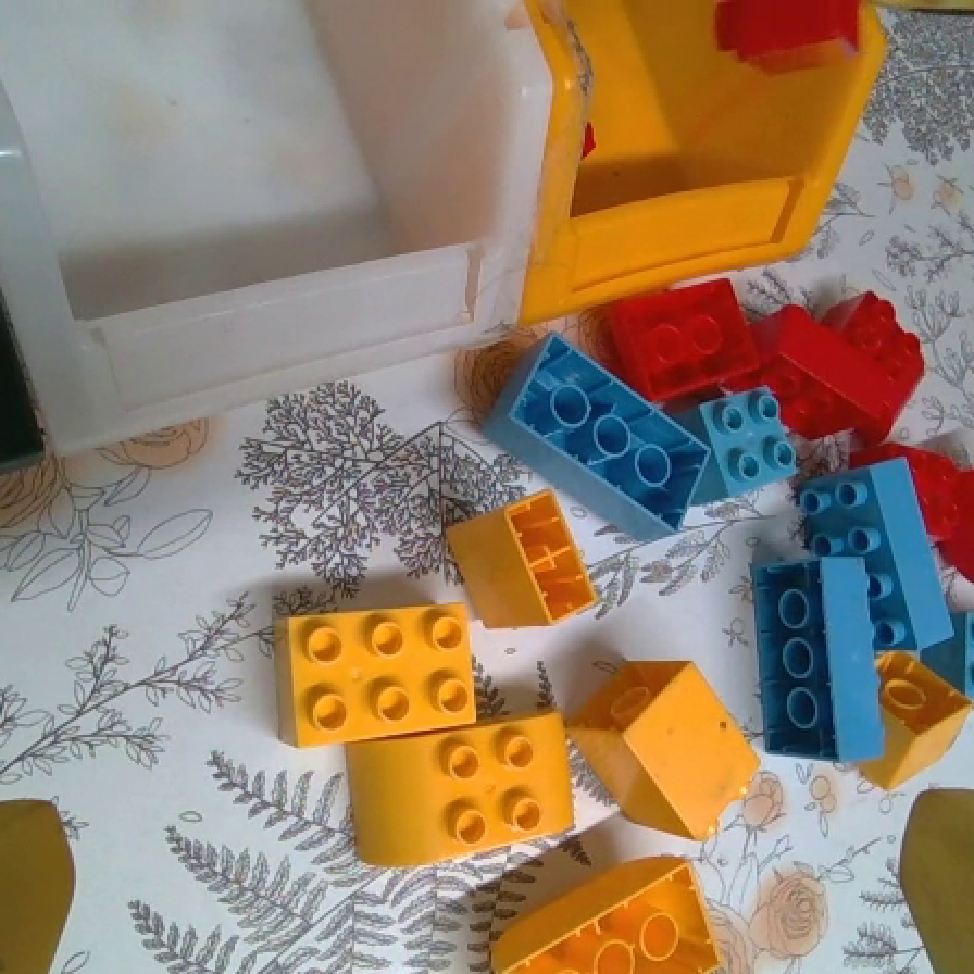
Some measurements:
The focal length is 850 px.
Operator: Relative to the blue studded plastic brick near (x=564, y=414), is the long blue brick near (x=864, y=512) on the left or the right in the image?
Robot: Right
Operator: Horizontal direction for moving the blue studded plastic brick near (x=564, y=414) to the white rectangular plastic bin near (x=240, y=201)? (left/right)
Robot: Left
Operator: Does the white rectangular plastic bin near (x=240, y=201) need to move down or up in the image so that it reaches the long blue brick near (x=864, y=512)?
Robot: Down
